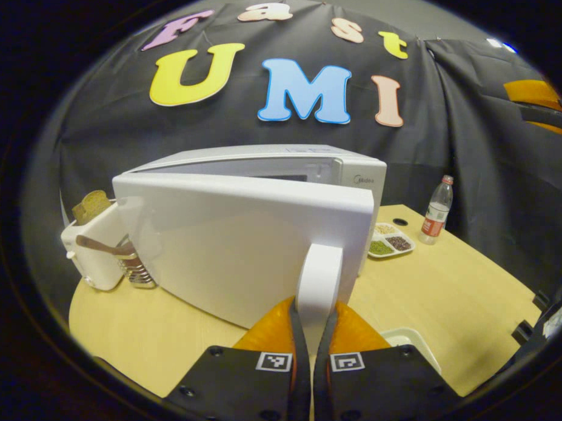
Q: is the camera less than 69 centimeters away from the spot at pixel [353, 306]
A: yes
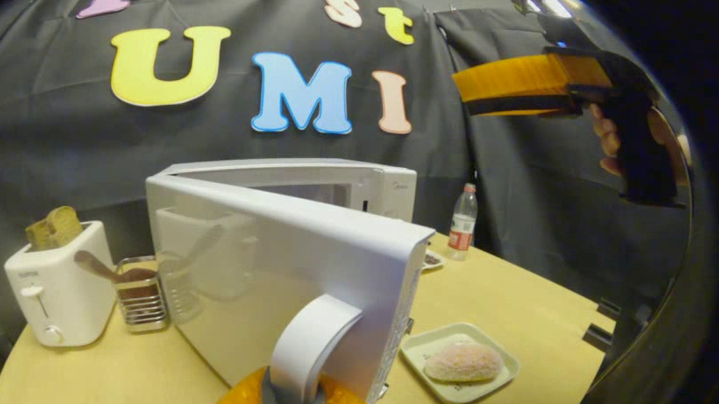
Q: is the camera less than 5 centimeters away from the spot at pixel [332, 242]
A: no
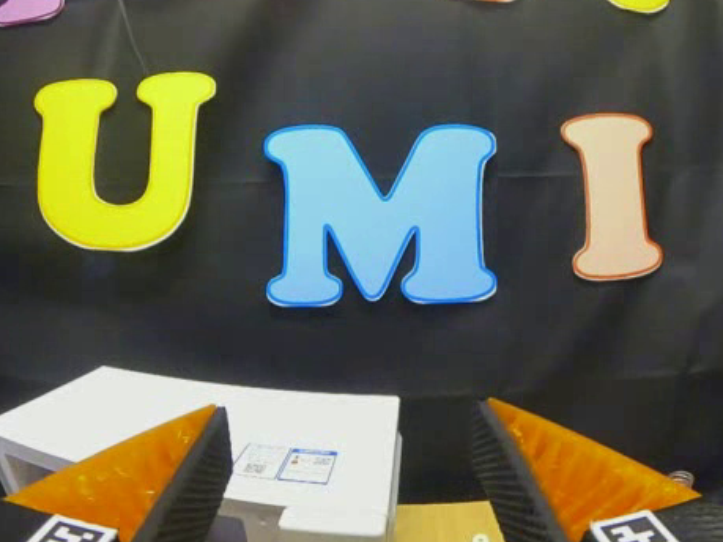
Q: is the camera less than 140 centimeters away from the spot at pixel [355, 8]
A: yes
